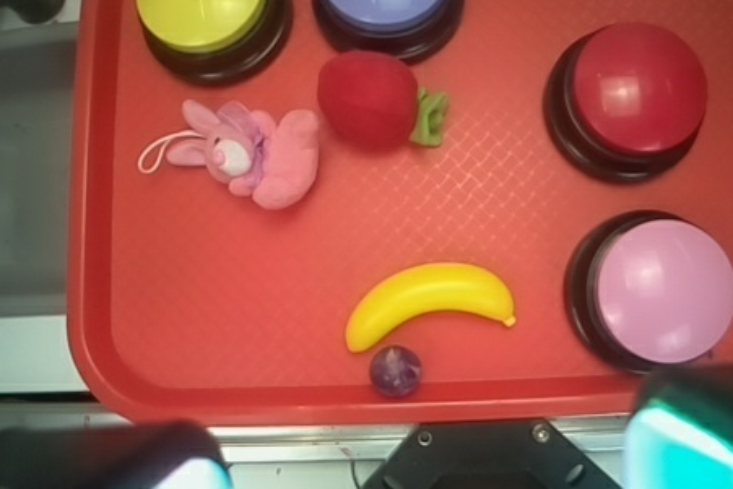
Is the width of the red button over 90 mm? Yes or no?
No.

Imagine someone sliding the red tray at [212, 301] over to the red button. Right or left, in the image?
Right.

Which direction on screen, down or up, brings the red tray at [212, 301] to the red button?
Up.

